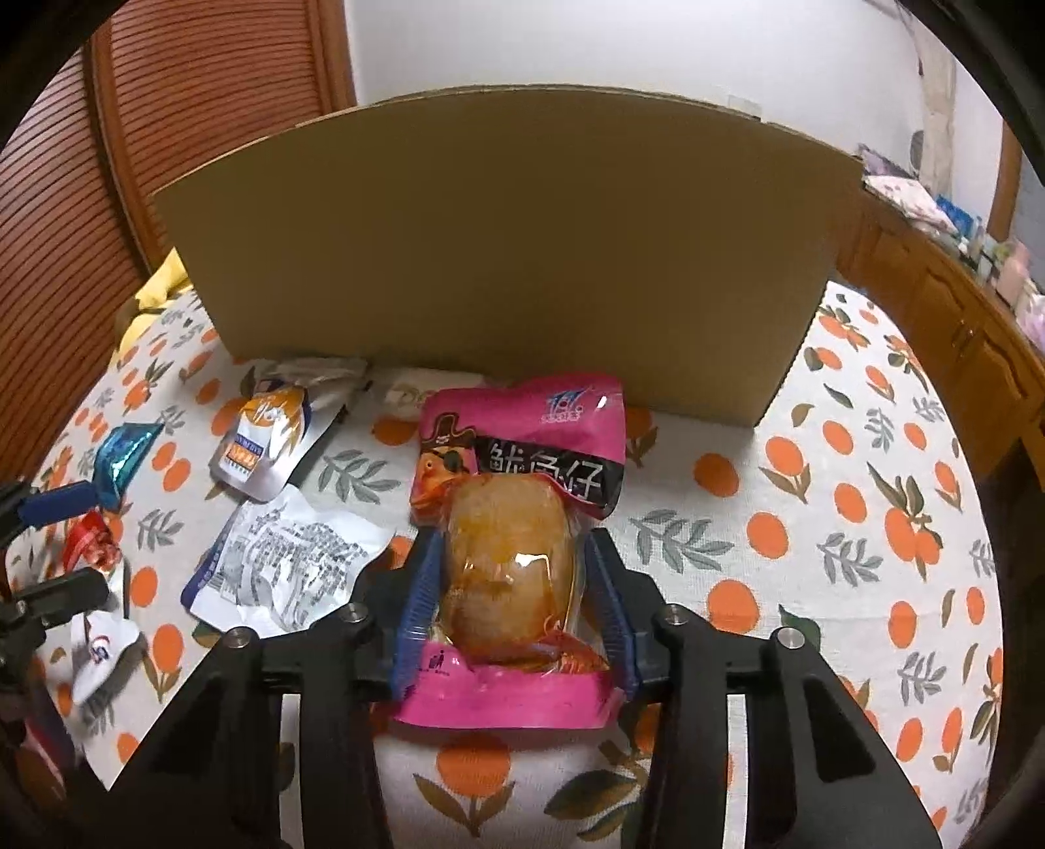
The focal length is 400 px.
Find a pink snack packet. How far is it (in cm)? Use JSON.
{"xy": [560, 426], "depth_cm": 11.9}
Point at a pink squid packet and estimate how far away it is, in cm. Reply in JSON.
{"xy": [451, 694], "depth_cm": 7.7}
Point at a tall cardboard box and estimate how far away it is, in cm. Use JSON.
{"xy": [651, 240], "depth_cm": 10.5}
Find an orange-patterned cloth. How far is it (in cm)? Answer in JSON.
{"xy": [836, 520], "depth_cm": 12.3}
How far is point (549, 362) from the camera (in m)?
0.157
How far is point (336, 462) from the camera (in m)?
0.154
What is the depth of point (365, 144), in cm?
9.6
